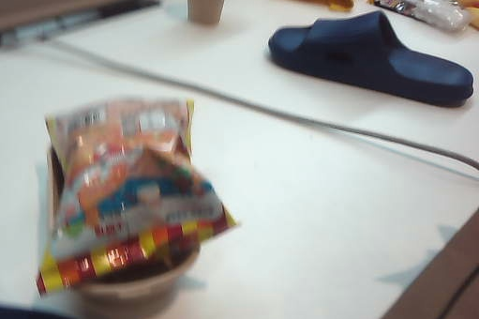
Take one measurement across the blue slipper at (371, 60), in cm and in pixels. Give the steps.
True size ≈ 9.8 cm
Endpoints: (365, 87), (383, 13)
Size in the image = √((383 − 365)² + (87 − 13)²) = 76 px
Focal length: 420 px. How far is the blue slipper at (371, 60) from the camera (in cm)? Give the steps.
Distance from the camera = focal length × true size ÷ size in the image = 420 × 9.8 ÷ 76 = 54.2 cm
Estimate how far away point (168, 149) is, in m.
0.299
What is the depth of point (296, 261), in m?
0.379
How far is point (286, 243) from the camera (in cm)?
39.2
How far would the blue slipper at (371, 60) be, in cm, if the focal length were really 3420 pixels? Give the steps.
Distance from the camera = focal length × true size ÷ size in the image = 3420 × 9.8 ÷ 76 = 441.0 cm
